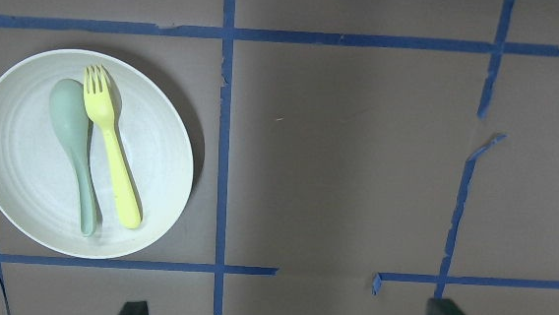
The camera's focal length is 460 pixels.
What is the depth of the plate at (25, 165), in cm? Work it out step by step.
Real span ~ 19.6 cm
Opposite edges: (4, 74), (163, 234)
Apparent span = sqrt((163 - 4)**2 + (234 - 74)**2) = 226 px
Distance from the camera = focal length * real span / apparent span = 460 * 19.6 / 226 = 39.9 cm
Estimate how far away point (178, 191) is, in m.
0.44
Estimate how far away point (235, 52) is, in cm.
41.1
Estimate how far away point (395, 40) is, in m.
0.41
